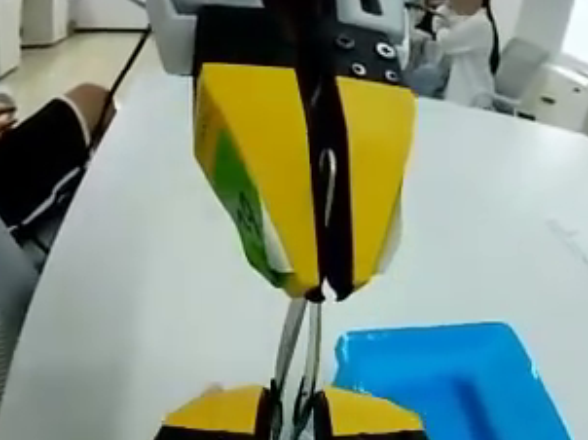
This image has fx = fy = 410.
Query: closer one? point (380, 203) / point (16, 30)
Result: Point (380, 203).
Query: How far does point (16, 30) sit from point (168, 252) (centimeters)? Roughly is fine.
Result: 354 centimetres.
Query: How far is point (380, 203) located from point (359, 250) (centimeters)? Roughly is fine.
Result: 1 centimetre.
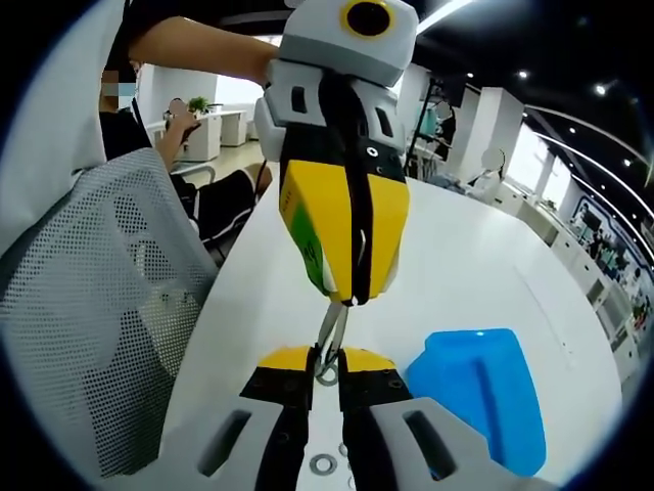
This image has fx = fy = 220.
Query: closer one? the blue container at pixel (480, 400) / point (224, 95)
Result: The blue container at pixel (480, 400).
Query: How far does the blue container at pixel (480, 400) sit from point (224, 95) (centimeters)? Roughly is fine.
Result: 519 centimetres.
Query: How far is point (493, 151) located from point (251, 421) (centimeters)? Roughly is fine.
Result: 250 centimetres.
